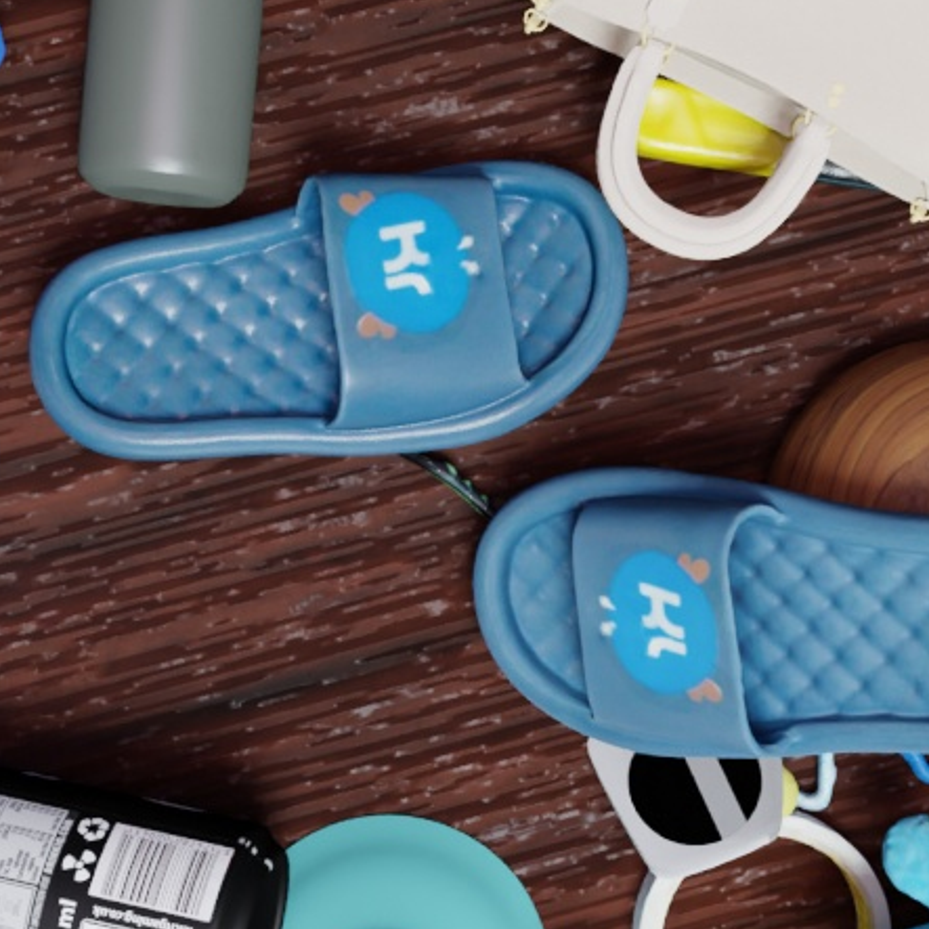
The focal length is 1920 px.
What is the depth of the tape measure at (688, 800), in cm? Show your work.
Opposite edges: (598, 780), (789, 800)
Physical size ~ 7.0 cm
Size in the image = sqrt((789 - 598)**2 + (800 - 780)**2) = 192 px
Distance = focal length * physical size / size in the image = 1920 * 7.0 / 192 = 70.0 cm
